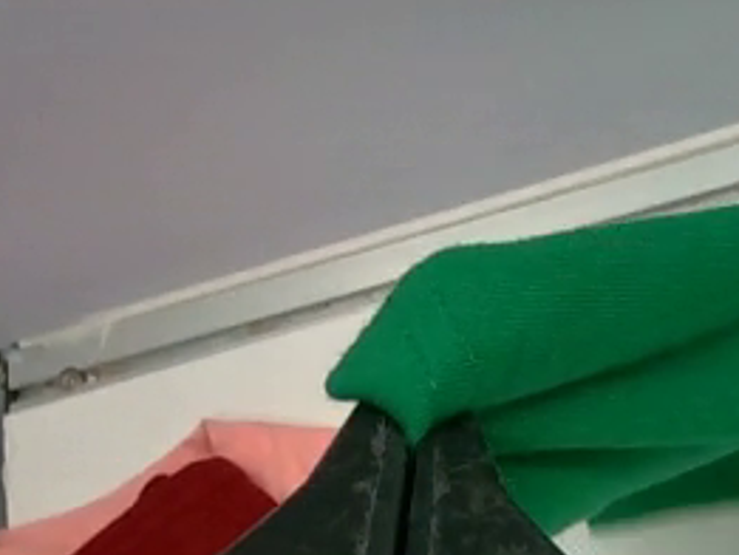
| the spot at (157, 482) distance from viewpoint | 0.50 m |
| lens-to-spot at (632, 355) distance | 0.15 m |
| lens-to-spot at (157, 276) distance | 0.58 m |
